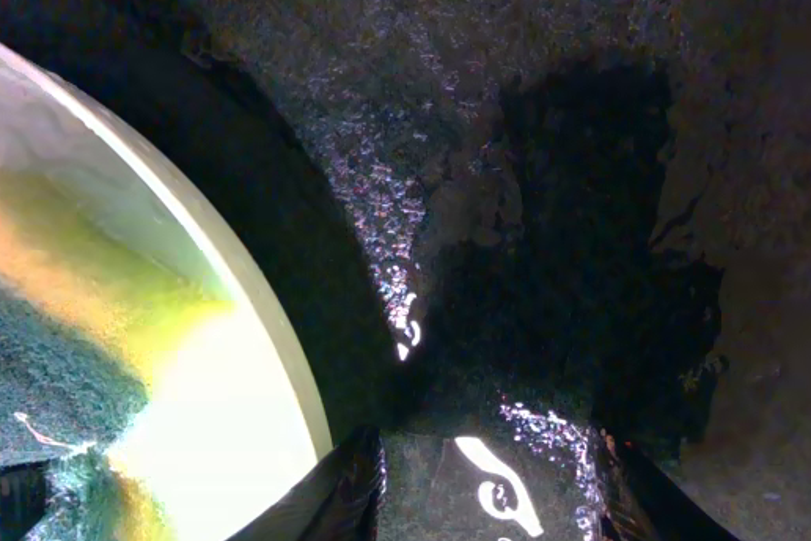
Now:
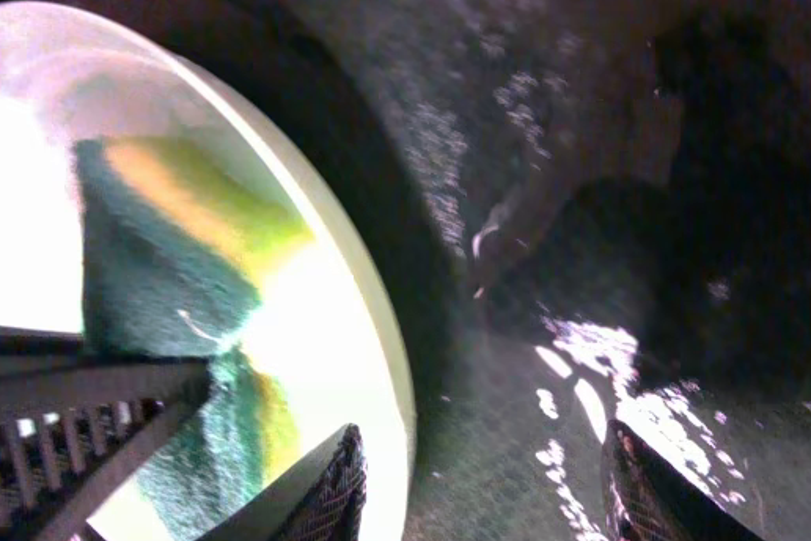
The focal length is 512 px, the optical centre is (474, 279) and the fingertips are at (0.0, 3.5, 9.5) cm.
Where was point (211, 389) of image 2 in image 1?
[48, 502]
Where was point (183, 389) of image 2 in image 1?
[2, 505]
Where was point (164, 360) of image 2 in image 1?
out of view
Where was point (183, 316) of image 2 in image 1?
[20, 421]
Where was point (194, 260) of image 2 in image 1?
[50, 349]
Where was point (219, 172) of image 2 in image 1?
[89, 220]
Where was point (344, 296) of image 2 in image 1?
[262, 382]
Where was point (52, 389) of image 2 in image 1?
out of view
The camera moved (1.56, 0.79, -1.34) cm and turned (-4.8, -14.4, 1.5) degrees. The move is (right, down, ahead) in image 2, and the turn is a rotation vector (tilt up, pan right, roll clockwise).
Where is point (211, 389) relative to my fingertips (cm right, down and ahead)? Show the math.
Same point in image 1: (48, 502)
Lens distortion: small
With the camera's turn undone = (48, 502) rotated by (4.8, 14.4, -1.5) degrees = (244, 432)
Shift in y = 432 − 389 = 43 px
Pixels from centre = 432 − 279 = 153 px
Depth = (focal length × move down − pixels from centre × move ahead) ÷ shift = (512 × 0.79 − 153 × (-1.34)) ÷ 43 = (404.48 − (-205.02)) ÷ 43 = 609.5 ÷ 43 = 14.2 cm
Right of the camera = (x − centre x) × depth ÷ focal length = (211 − 474) × 14.2 ÷ 512 = -7.3 cm
Down from the camera = (y − centre y) × depth ÷ focal length = (389 − 279) × 14.2 ÷ 512 = 3.1 cm
From the fingertips = (right, down, depth) − fingertips = (-7.3, 3.1, 14.2) − (0.0, 3.5, 9.5) = (-7.3, -0.4, 4.7) cm
Is that point where the fingertips would close? no
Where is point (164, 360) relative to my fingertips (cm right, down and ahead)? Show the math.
Same point in image 1: out of view, so can't triangulate
Estimated depth ≈ 12.4 cm
Right of the camera = (x − centre x) × depth ÷ focal length = (164 − 474) × 12.4 ÷ 512 = -7.5 cm
Down from the camera = (y − centre y) × depth ÷ focal length = (360 − 279) × 12.4 ÷ 512 = 2.0 cm
From the fingertips = (right, down, depth) − fingertips = (-7.5, 2.0, 12.4) − (0.0, 3.5, 9.5) = (-7.5, -1.5, 2.9) cm
Is that point where the fingertips would close? no
